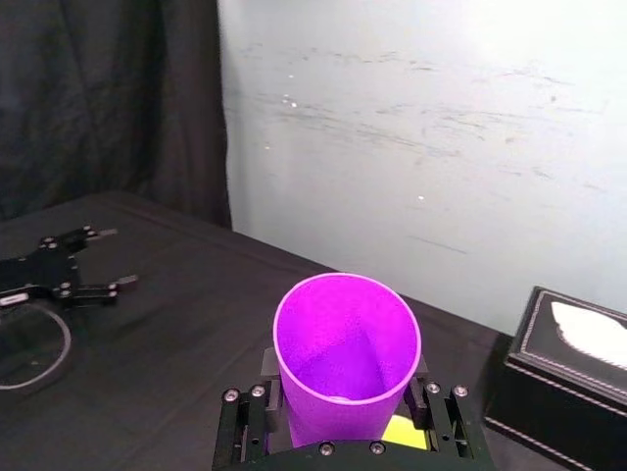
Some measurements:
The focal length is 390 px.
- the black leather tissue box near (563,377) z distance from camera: 30.6cm
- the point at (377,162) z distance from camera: 77.8cm
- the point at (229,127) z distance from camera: 98.3cm
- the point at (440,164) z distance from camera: 70.5cm
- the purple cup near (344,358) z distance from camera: 19.7cm
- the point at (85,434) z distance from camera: 35.6cm
